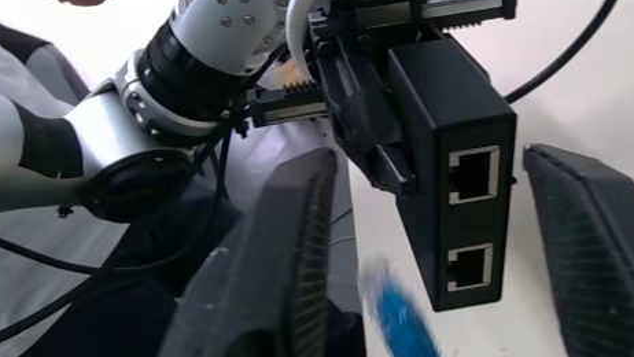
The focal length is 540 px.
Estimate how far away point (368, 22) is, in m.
0.172
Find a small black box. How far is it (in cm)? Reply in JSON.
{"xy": [460, 125], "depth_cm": 11.7}
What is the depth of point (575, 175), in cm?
8.1
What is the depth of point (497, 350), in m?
0.238
